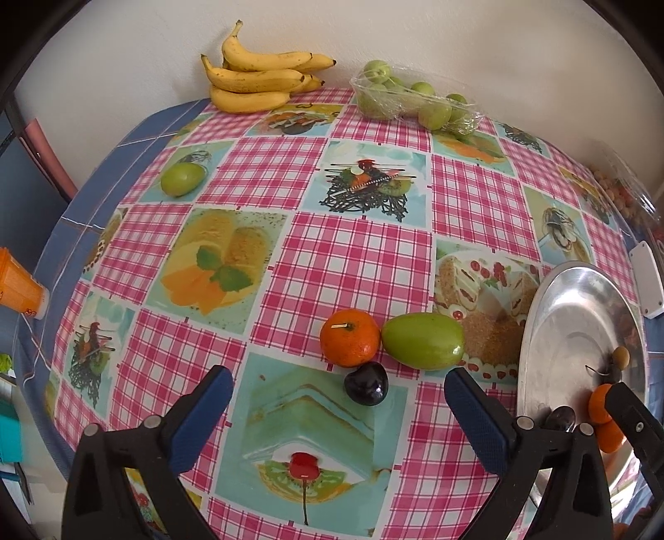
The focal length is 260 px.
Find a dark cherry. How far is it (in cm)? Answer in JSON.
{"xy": [366, 383], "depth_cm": 14.1}
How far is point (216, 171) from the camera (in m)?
0.25
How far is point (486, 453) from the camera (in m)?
0.07
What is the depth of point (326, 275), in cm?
19.2
